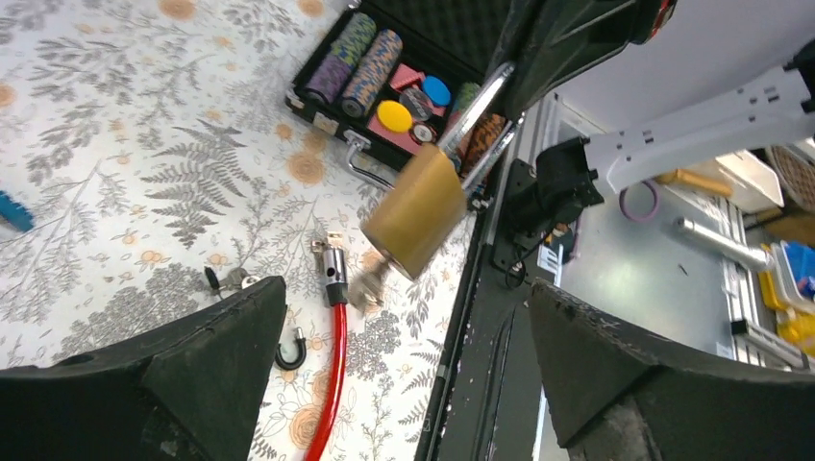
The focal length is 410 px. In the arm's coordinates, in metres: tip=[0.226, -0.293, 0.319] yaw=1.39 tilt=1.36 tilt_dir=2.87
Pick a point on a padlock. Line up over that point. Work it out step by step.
Padlock: pixel (416, 209)
Spot straight below the gripper: (283, 384)
Offset right in the image ≈ 0.005 m
Offset up in the image ≈ 0.031 m
Image right, in the arm's axes = (cos(yaw), sin(yaw)) = (cos(1.39), sin(1.39)) = (0.180, 0.984)
Image up, in the arm's axes = (-sin(yaw), cos(yaw)) = (-0.984, 0.180)
Move = offset right × image right + offset up × image up = 0.005 × (0.180, 0.984) + 0.031 × (-0.984, 0.180) = (-0.030, 0.010) m
Target = tip + move = (0.226, -0.293) + (-0.030, 0.010) = (0.196, -0.283) m
Distance to move = √((-0.030)² + 0.010²) = 0.032 m
Lined up before the move (within 0.02 m)? 0.032 ≥ 0.02, so no
